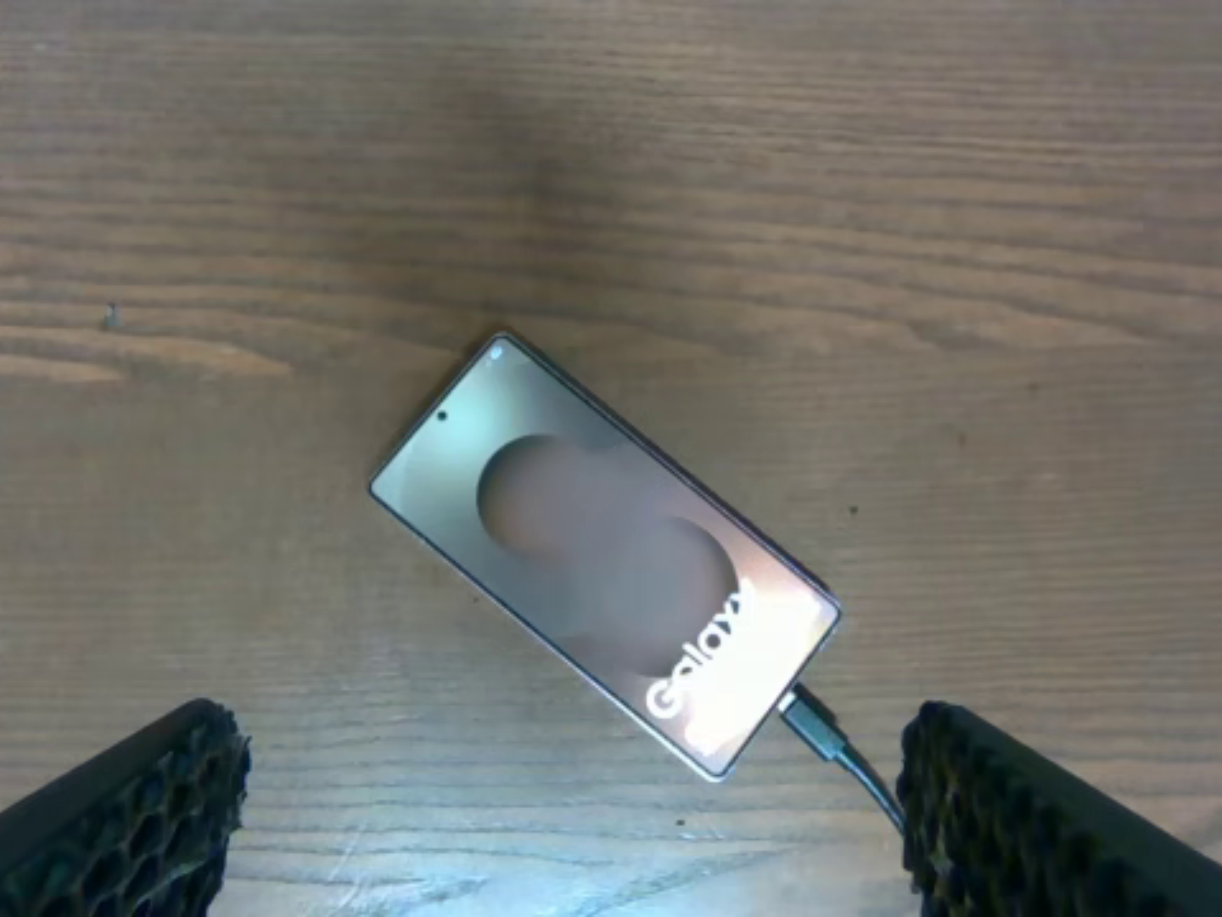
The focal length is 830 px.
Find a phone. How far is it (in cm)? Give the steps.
Location: (586, 533)
Edge pixels: (433, 405), (781, 695)
Apparent size = sqrt((781 - 433)^2 + (695 - 405)^2) = 453 px
True size: about 16.0 cm
Depth = focal length * true size / apparent size = 830 * 16.0 / 453 = 29.3 cm
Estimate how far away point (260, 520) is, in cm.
29.3
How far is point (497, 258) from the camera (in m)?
0.318
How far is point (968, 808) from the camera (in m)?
0.087
